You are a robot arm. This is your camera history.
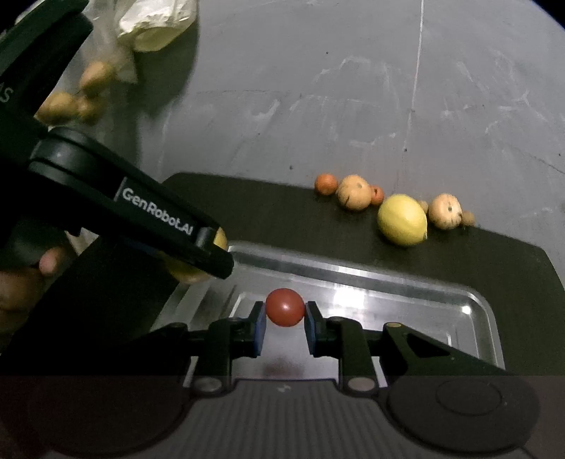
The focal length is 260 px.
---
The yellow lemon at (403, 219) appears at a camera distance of 26.3 centimeters.
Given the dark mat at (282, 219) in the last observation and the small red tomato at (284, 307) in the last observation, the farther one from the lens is the dark mat.
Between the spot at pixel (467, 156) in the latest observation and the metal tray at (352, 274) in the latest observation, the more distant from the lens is the spot at pixel (467, 156) in the latest observation.
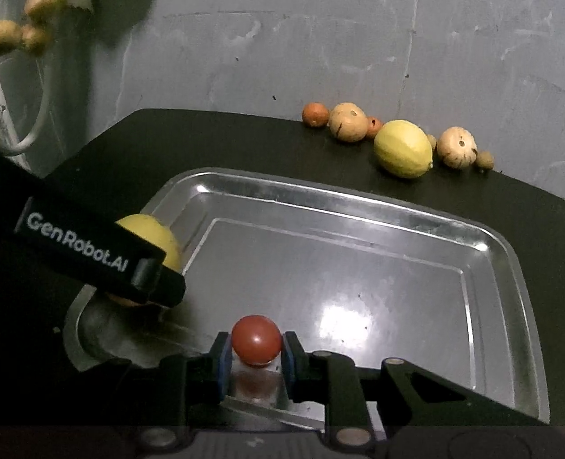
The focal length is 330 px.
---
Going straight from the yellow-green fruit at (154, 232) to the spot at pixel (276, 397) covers 11.3 centimeters.
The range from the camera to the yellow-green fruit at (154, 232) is 16.7 centimeters.
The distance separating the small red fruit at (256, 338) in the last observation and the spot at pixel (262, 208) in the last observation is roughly 15.2 centimeters.
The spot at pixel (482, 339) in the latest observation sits 19.8 centimeters from the camera.
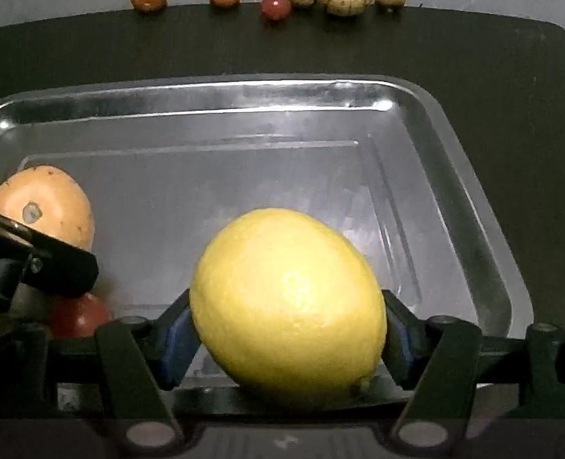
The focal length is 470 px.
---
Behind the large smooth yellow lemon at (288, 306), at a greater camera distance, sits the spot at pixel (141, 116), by 16.6 centimeters.
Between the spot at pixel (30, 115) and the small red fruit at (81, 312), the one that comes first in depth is the small red fruit at (81, 312).
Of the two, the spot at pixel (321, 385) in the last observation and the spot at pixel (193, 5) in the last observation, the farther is the spot at pixel (193, 5) in the last observation.
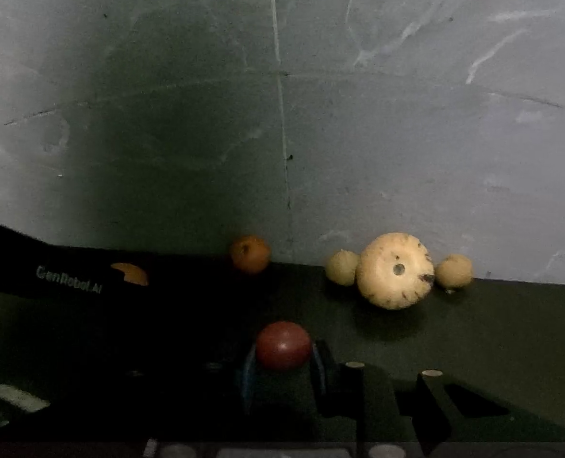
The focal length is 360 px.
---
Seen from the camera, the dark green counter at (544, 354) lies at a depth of 18.1 centimeters.
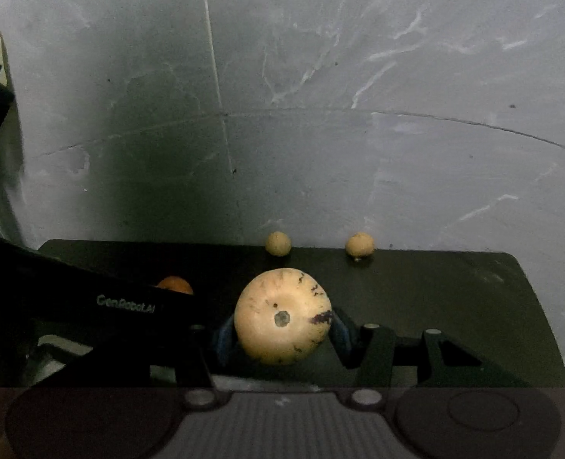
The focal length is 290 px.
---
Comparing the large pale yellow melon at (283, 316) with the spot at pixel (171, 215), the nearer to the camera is the large pale yellow melon at (283, 316).
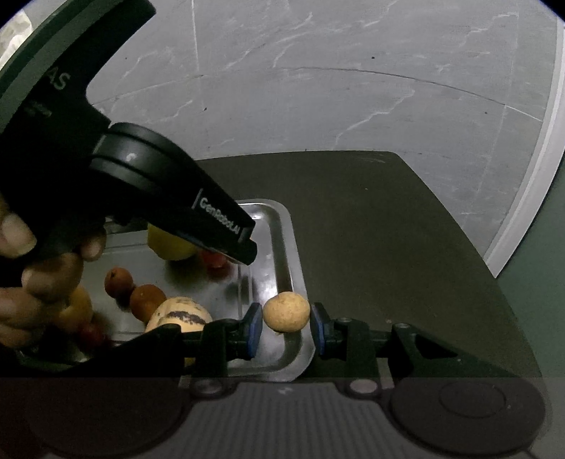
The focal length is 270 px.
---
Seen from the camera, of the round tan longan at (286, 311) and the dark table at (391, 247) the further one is the dark table.
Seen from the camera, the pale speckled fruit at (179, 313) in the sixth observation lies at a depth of 15.7 centimeters.
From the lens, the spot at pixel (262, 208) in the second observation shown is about 28.1 centimeters away.
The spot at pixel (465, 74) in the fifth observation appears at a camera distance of 17.1 centimeters.
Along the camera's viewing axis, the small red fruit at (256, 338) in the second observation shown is 14.4 centimeters out.
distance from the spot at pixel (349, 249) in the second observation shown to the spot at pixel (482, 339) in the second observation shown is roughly 12.4 centimeters
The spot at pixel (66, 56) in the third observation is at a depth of 33.3 centimeters.
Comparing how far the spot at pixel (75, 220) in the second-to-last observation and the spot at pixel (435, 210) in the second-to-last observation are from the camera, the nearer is the spot at pixel (435, 210) in the second-to-last observation.
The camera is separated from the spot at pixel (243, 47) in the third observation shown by 33.9 centimeters.
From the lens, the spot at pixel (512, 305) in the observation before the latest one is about 20.8 centimeters away.
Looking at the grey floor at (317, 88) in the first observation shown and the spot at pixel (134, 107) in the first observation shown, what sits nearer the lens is the grey floor at (317, 88) in the first observation shown.
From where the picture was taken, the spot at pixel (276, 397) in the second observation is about 16.8 centimeters away.
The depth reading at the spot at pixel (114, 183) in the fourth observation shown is 26.9 centimeters.
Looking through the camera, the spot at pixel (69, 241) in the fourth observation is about 32.2 centimeters away.
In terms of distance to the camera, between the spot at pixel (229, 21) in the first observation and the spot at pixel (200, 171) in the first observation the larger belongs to the spot at pixel (200, 171) in the first observation.
